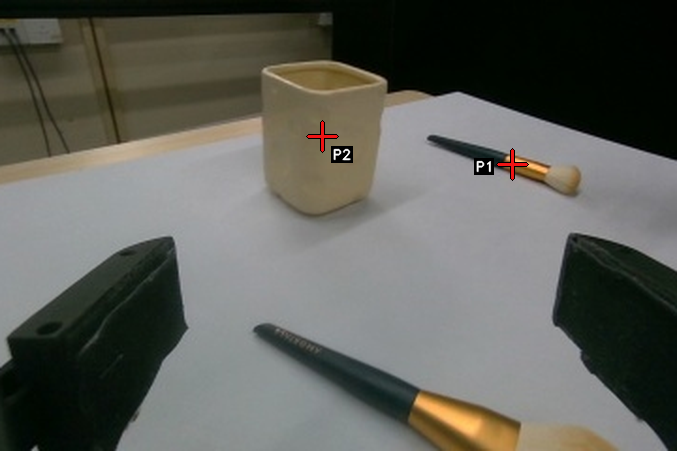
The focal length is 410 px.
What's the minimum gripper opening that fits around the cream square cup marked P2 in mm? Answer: Approximately 95 mm.
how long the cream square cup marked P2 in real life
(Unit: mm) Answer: Around 136 mm long.
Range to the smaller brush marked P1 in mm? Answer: That's 447 mm.
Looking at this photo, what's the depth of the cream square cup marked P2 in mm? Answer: About 302 mm from the camera.
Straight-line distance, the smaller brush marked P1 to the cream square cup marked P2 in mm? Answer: approx 252 mm
